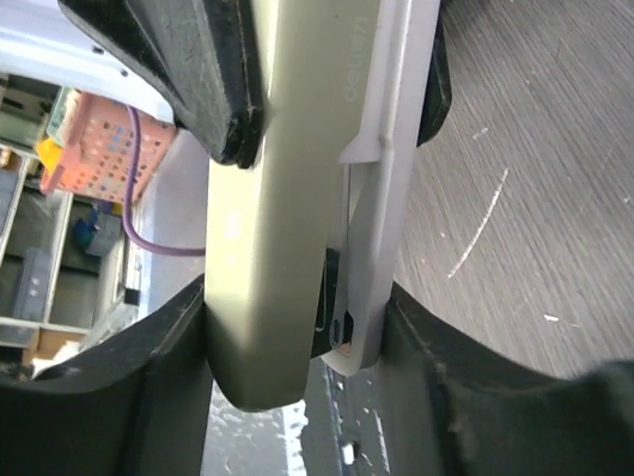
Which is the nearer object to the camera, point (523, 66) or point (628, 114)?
point (628, 114)

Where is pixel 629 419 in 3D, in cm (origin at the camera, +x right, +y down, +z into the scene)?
(2.3, 1.3, 3.6)

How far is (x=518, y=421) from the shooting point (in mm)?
51

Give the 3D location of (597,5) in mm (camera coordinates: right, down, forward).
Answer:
(168, -139, 279)

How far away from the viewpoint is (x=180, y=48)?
9.2cm

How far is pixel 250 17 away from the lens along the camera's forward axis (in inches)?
3.12

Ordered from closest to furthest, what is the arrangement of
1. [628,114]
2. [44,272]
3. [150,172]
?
1. [628,114]
2. [150,172]
3. [44,272]

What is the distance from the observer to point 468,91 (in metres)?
0.34

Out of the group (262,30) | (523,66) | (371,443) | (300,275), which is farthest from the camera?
(371,443)

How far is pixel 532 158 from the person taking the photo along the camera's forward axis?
288 millimetres

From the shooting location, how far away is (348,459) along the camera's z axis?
0.34 meters

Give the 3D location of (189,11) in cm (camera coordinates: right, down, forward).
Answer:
(-2.4, -4.2, 8.5)

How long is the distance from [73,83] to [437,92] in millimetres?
380

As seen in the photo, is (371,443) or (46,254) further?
(46,254)

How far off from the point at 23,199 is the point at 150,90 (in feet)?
13.79

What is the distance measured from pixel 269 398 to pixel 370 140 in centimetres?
6.3

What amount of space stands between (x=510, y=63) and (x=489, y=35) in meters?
0.04

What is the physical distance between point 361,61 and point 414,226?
274mm

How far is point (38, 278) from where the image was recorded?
3578 millimetres

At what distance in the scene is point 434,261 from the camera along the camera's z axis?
328 mm

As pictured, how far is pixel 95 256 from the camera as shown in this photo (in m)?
4.12

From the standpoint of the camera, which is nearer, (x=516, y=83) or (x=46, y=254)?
(x=516, y=83)

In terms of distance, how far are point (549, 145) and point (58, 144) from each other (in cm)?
81.1
